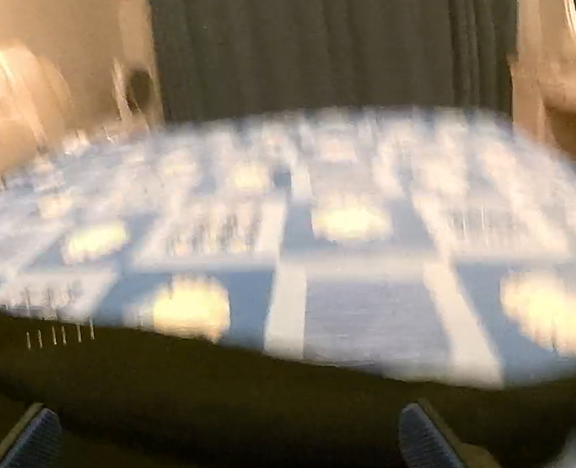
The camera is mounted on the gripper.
(1) Does the point at column 192, row 70 sit beyond the 1 metre mark from the camera?
Solution: yes
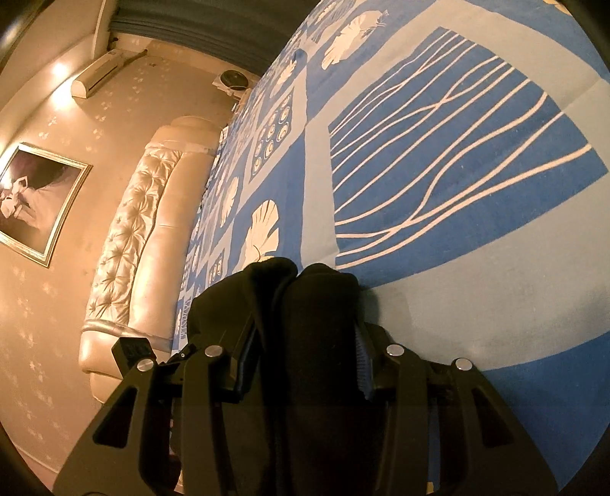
(2) Does the point at column 146, row 105 sit beyond the 0.9 metres mark from the camera?
Solution: yes
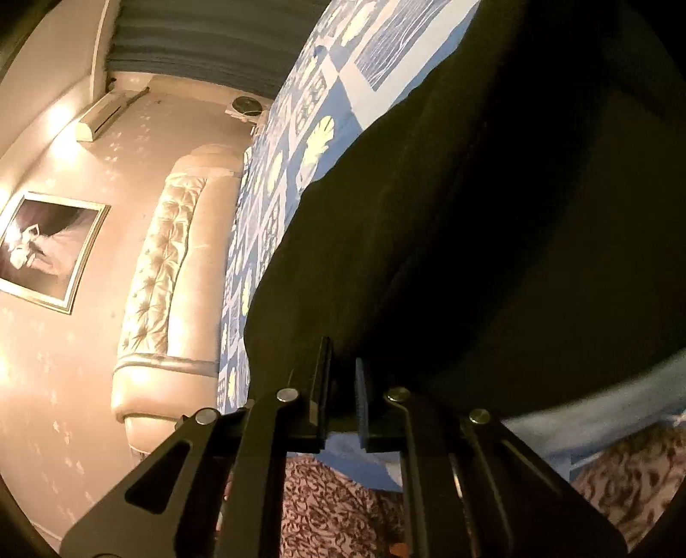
(3) Does the point at column 370, row 389 sit beyond the 0.2 metres mark from the camera?
Solution: no
